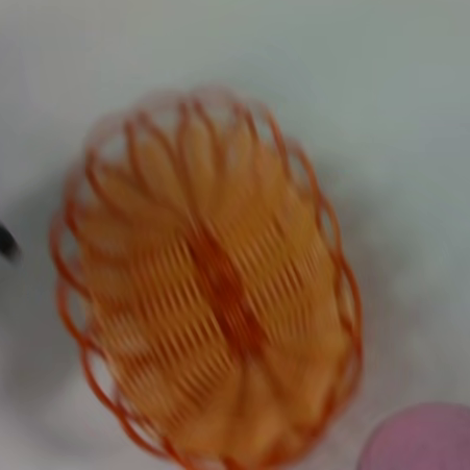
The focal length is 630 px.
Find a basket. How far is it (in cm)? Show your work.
Location: (207, 271)
Edges: (66, 326), (340, 242)
Size in pixels = √((340 - 66)² + (326 - 242)²) = 287 px
True size ≈ 14.3 cm
Distance = focal length × true size / size in pixels = 630 × 14.3 / 287 = 31.4 cm
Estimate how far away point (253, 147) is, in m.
0.305
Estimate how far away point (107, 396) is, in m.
0.298
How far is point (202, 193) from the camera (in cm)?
32.2
